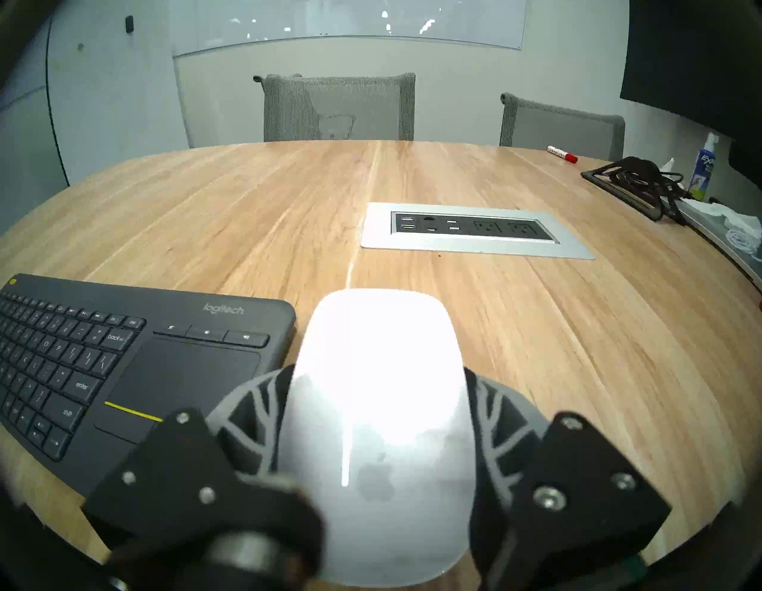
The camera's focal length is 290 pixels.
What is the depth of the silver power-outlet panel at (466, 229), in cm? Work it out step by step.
True size ≈ 25.0 cm
Opposite edges: (364, 224), (574, 235)
Size in pixels = √((574 − 364)² + (235 − 224)²) = 210 px
Distance = focal length × true size / size in pixels = 290 × 25.0 / 210 = 34.5 cm
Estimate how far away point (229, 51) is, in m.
1.94
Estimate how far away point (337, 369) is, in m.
0.10
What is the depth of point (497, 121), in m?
2.17
